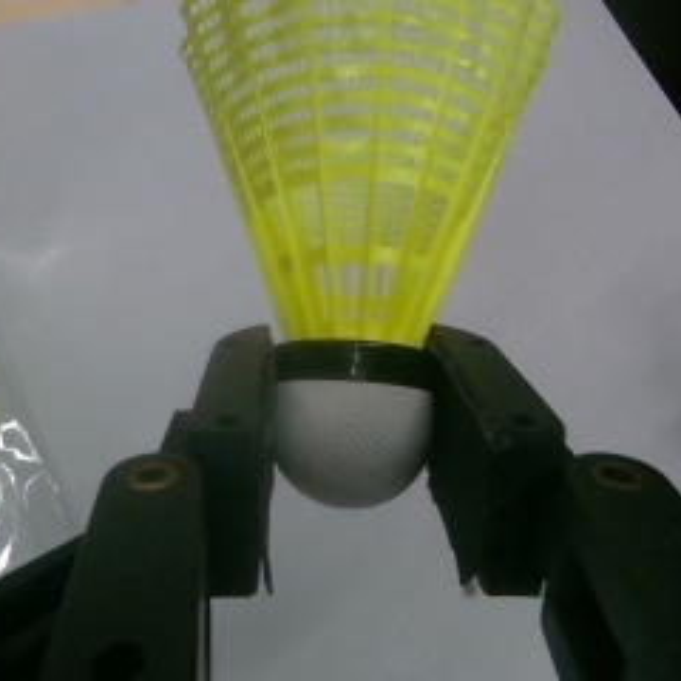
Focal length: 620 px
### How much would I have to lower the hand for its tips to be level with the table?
roughly 0.203 metres

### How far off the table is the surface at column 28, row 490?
roughly 0.000 metres

